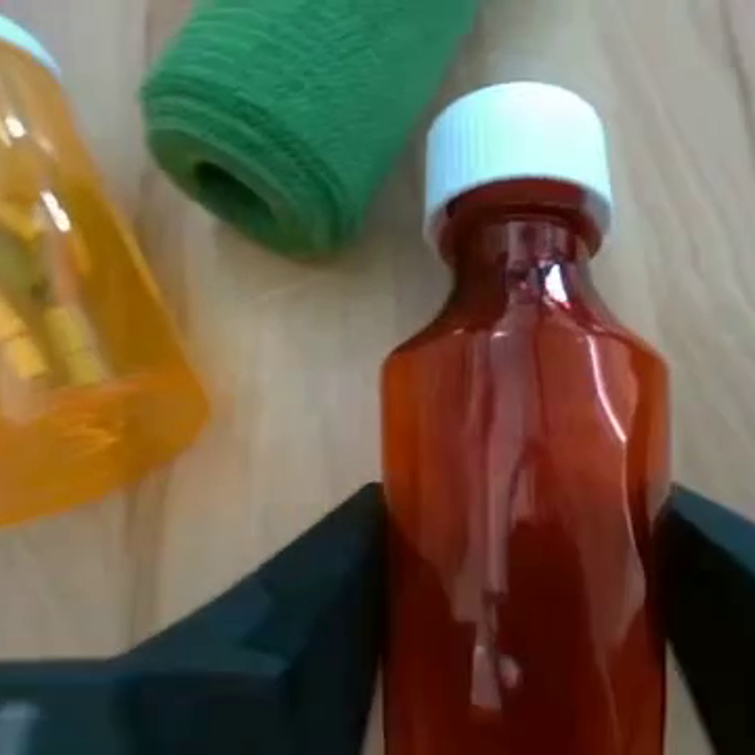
Input: After rotating the frame by 180°, which direction from the green bar, left or right, would you look to find the white cap at (x=519, y=154)?
Output: Left.
Input: After exchanging the two side halves of this picture, would the left half contain the red tube?
Output: Yes.
Input: Suppose a fan blew on the red tube from the side that faces away from the centre of the picture. Which way would it get pushed, left or right?
Output: Left.
Input: With y measured upward from the image's bottom edge, is the y of the red tube greater than the y of the green bar?
Output: No.
Input: If a robot used the white cap at (x=519, y=154)'s position as its estimate of where the green bar is, which way would that estimate be off in the image, right or left?
Output: Right.
